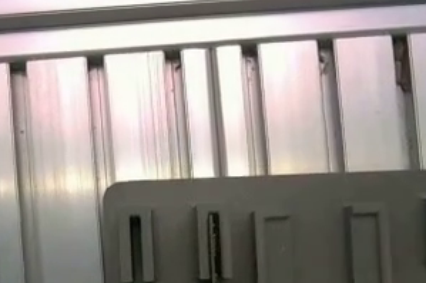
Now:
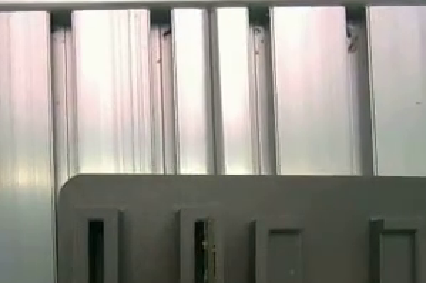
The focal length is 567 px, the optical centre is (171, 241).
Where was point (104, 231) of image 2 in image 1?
[141, 224]
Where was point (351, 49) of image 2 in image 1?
[324, 71]
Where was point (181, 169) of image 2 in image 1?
[194, 173]
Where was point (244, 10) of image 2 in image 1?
[237, 47]
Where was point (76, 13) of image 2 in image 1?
[107, 57]
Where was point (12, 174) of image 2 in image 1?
[64, 184]
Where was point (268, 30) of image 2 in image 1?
[257, 61]
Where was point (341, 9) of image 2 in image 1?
[313, 42]
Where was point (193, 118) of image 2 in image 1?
[201, 133]
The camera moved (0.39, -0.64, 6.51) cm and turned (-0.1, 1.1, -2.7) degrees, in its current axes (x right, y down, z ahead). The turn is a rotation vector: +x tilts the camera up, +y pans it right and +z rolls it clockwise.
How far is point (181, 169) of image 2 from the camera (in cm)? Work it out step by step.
Same point in image 1: (194, 173)
Lens distortion: small
Corrected for the turn = (194, 173) rotated by (0.1, -1.1, 2.7) degrees = (186, 173)
Shift in x = 186 − 181 = 5 px, too small to triangulate
Depth by eye ≈ 22.3 cm
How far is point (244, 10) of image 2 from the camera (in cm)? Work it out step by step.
Same point in image 1: (237, 47)
Lens distortion: small
Corrected for the turn = (237, 47) rotated by (0.1, -1.1, 2.7) degrees = (235, 49)
Shift in y = 49 − 10 = 39 px
Pixels from centre = 49 − 241 = -192 px
Depth = (focal length × move down − pixels from centre × move ahead) / shift = (567 × (-0.64) − (-192) × 6.51) / 39 = (-362.88 − (-1249.92)) / 39 = 887.04 / 39 = 22.7 cm
